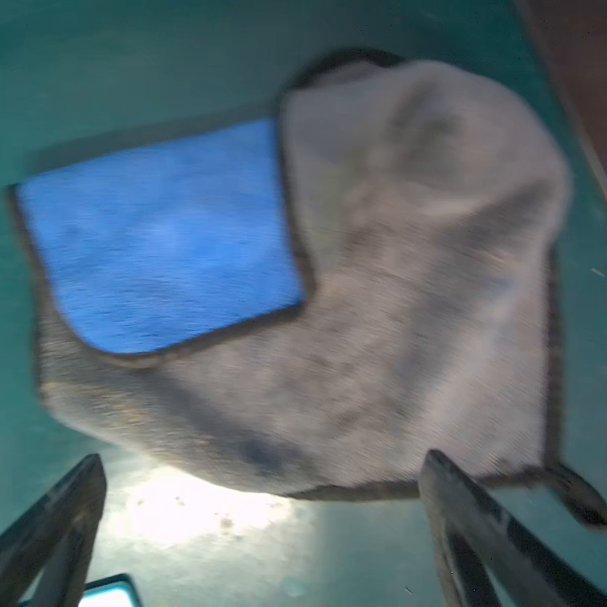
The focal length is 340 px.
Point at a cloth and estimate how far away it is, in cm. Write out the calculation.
Pixel: (399, 263)
Endpoints: (35, 342), (554, 279)
Apparent span = sqrt((554 - 35)^2 + (342 - 279)^2) = 523 px
Real span ≈ 28.1 cm
Distance = focal length * real span / apparent span = 340 * 28.1 / 523 = 18.3 cm
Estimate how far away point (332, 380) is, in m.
0.191
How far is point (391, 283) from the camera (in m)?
0.182
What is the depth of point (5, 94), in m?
0.180
